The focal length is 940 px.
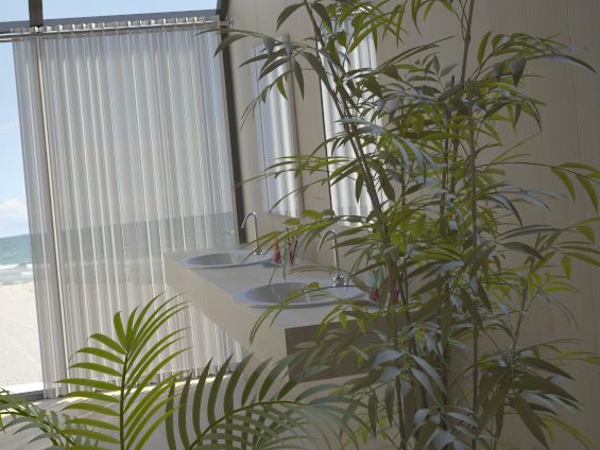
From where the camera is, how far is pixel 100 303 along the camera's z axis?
5.32 m

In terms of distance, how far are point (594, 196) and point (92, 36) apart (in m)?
3.94

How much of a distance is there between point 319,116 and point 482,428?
8.45ft

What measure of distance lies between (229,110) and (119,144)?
70 centimetres

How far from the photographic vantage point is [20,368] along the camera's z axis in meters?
15.3

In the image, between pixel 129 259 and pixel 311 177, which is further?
pixel 129 259

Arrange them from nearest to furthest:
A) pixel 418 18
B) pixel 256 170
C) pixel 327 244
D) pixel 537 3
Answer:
pixel 537 3
pixel 418 18
pixel 327 244
pixel 256 170

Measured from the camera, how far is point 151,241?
5385 mm

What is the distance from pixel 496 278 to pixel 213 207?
358 cm

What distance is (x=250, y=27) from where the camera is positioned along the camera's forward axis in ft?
16.4

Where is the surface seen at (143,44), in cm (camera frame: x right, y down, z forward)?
(-89, -104, 529)

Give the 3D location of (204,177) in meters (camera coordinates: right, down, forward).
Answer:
(-0.55, -0.27, 5.43)

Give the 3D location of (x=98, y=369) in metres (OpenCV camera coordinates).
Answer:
(-0.33, 0.24, 1.54)

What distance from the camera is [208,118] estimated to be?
5416mm

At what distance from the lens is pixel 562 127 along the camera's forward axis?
2357mm

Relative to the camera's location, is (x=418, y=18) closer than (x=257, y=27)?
Yes

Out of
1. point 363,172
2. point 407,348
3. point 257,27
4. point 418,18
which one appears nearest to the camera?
point 363,172

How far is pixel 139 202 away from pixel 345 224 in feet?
5.76

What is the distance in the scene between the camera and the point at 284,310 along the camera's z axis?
3297 millimetres

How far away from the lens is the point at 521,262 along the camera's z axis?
262cm

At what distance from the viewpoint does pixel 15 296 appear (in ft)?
49.7

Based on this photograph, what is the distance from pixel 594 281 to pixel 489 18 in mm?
781

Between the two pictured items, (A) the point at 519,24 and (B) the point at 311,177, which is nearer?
(A) the point at 519,24
